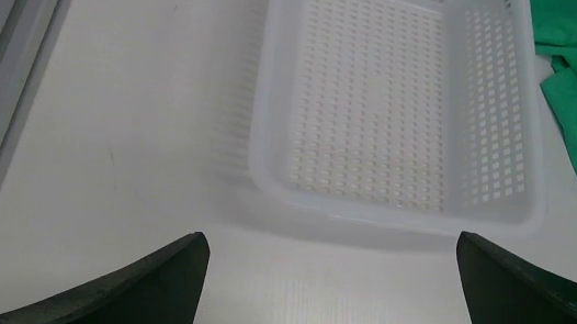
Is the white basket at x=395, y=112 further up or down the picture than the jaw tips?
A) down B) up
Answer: B
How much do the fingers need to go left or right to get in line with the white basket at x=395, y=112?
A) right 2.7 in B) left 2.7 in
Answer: A
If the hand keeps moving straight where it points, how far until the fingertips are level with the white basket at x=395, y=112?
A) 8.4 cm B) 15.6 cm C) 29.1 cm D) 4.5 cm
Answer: C
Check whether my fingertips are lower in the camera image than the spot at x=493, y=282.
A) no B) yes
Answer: A
